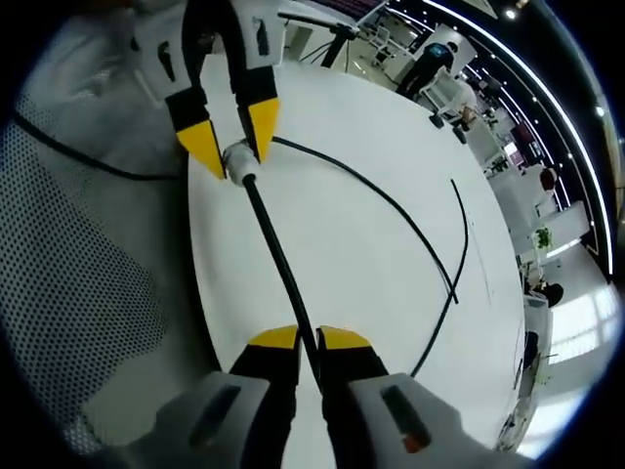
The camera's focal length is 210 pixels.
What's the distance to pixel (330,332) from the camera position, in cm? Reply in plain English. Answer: 10.2 cm from the camera.
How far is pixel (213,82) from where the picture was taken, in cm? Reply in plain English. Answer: I'd say 24.9 cm.
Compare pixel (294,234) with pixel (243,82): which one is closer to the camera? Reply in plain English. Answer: I'd say pixel (243,82).
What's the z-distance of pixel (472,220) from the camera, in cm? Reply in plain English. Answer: 44.0 cm.
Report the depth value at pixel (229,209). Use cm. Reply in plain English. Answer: I'd estimate 19.7 cm.
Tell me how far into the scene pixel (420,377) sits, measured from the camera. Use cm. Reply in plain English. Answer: About 21.7 cm.
